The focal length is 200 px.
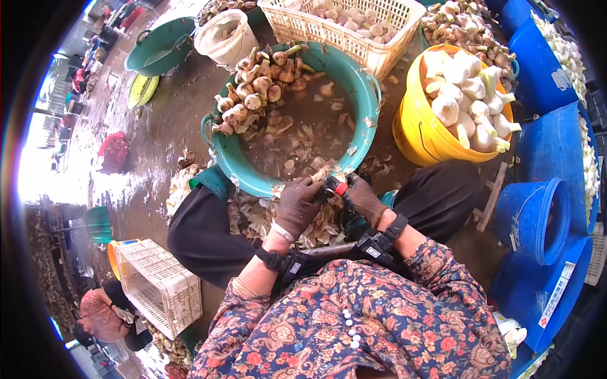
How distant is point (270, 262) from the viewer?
13.27 inches

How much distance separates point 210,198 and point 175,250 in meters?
0.183

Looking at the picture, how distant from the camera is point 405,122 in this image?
0.486 meters

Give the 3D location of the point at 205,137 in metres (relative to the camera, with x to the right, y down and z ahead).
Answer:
(-0.376, -0.178, 0.544)

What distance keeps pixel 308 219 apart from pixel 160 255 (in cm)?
106.0

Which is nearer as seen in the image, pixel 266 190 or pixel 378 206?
pixel 378 206

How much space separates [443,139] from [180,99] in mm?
1238

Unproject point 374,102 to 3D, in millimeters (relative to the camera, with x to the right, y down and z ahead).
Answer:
(159, -263, 515)

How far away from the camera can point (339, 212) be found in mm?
679

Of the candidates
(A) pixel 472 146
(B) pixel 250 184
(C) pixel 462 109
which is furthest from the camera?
(B) pixel 250 184

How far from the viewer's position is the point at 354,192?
0.360m

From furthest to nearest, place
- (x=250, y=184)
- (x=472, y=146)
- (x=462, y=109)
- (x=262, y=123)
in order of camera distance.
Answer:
(x=262, y=123) > (x=250, y=184) > (x=472, y=146) > (x=462, y=109)

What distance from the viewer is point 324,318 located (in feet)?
0.632

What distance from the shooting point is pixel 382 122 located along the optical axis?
0.666m

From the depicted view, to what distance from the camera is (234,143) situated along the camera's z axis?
2.119ft

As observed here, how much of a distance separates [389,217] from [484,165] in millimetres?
631

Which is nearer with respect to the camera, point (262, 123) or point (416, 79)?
point (416, 79)

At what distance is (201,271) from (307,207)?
292 mm

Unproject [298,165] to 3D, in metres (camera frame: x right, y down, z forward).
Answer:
(-0.071, -0.090, 0.647)

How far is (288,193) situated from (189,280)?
82.1cm

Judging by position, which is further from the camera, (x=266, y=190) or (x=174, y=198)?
(x=174, y=198)

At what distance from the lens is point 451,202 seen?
1.118ft

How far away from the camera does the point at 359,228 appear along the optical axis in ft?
1.978
